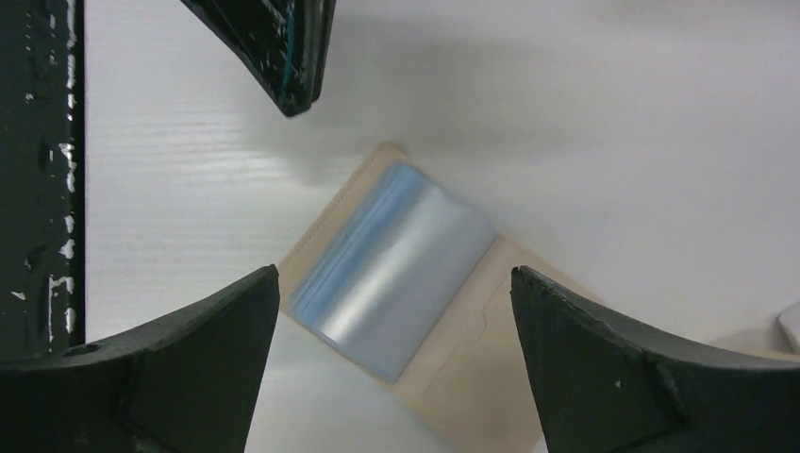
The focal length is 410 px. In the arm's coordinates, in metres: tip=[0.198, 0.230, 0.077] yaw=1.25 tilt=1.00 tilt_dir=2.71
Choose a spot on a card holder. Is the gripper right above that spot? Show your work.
Card holder: at (409, 311)
Going straight down, the gripper lands at: (372, 272)
Gap right in the picture ≈ 0.020 m
Gap up in the picture ≈ -0.021 m
Picture right, in the arm's axes = (cos(yaw), sin(yaw)) = (cos(1.25), sin(1.25)) = (0.315, 0.949)
Picture up, in the arm's axes = (-sin(yaw), cos(yaw)) = (-0.949, 0.315)
Move = gap right × picture right + gap up × picture up = 0.020 × (0.315, 0.949) + (-0.021) × (-0.949, 0.315) = (0.026, 0.012) m
New position = tip + move = (0.198, 0.230) + (0.026, 0.012) = (0.224, 0.242) m
Distance to move = √(0.026² + 0.012²) = 0.029 m
Lined up (within 0.02 m)? 0.029 ≥ 0.02, so no
